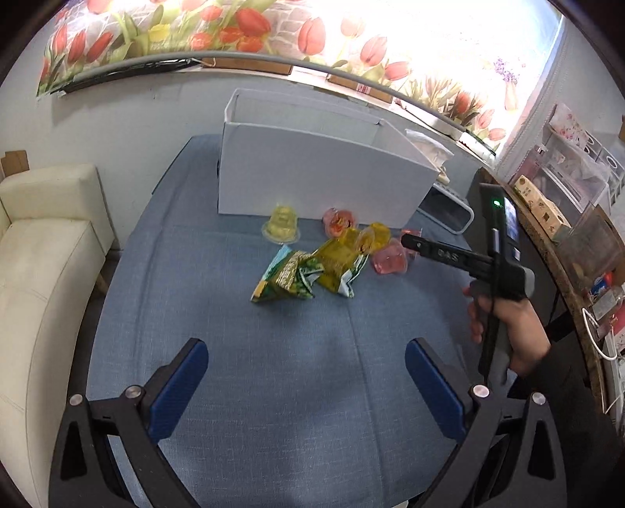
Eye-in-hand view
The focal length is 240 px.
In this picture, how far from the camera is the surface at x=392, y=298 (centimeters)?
27.4 centimeters

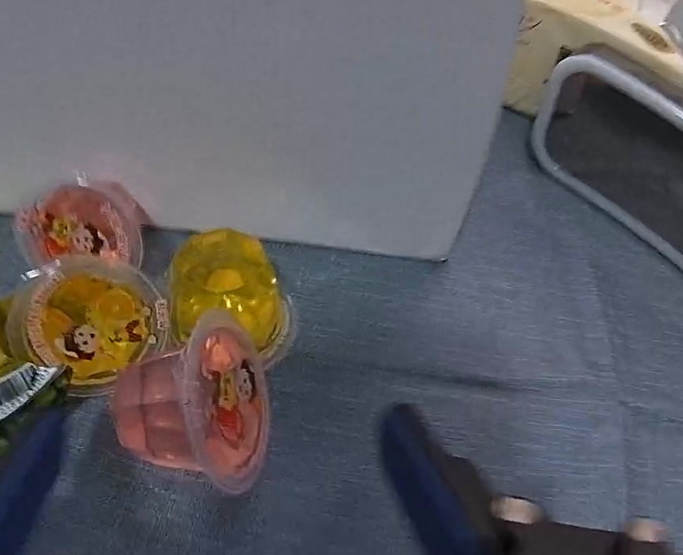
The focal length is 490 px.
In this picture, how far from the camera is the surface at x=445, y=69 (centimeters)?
12.9 centimeters

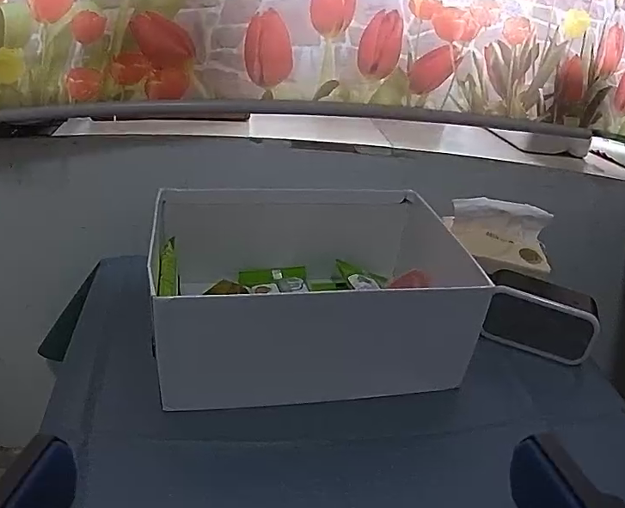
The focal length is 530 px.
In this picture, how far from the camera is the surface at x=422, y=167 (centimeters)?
73.8 centimeters

